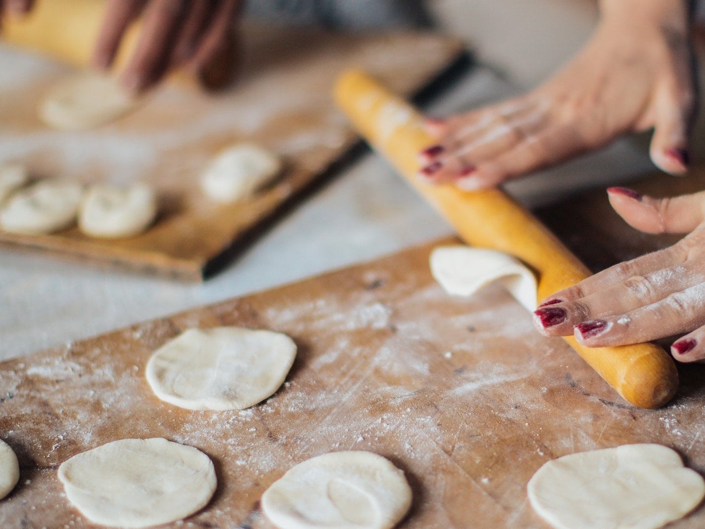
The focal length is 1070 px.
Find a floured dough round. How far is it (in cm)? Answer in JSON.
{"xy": [615, 490], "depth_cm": 45.7}
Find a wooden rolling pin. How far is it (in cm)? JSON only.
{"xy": [502, 234], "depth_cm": 58.6}
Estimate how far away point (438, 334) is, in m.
0.558
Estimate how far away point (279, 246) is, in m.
0.679
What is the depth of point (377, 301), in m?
0.584
